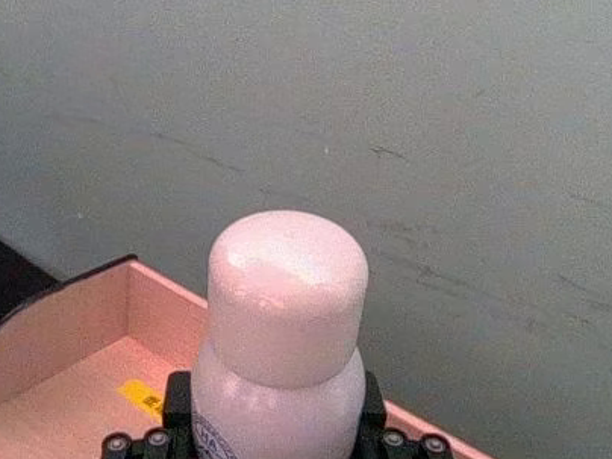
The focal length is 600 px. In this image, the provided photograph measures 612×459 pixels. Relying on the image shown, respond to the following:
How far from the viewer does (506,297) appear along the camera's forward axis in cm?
32.2

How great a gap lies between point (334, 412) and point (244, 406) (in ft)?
0.065

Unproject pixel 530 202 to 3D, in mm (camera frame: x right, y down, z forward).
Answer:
(108, -14, 299)

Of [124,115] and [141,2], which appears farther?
[124,115]

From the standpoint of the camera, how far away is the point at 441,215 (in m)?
0.327

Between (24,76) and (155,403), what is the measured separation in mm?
335

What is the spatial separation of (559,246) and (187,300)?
192 mm

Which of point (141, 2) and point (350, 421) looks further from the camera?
point (141, 2)

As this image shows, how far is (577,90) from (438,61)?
0.065 m

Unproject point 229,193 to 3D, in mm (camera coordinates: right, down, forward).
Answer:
(-53, -25, 407)

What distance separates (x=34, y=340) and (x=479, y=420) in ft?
0.826

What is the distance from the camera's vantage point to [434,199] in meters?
0.326

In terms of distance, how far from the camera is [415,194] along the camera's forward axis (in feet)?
1.086

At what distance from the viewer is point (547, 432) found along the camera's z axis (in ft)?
1.093

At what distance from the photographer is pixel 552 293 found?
1.011ft

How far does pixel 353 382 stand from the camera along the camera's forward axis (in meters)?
0.139

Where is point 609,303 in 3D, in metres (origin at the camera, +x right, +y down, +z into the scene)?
(0.141, 0.034, 0.295)

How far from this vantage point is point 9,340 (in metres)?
0.293

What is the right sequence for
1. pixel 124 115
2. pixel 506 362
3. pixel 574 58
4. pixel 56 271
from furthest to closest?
pixel 56 271 > pixel 124 115 > pixel 506 362 > pixel 574 58

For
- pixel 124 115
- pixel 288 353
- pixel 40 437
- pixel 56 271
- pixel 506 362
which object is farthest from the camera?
pixel 56 271

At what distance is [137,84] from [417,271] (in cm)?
24.1

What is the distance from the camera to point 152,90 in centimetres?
41.8

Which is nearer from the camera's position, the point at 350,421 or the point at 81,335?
the point at 350,421
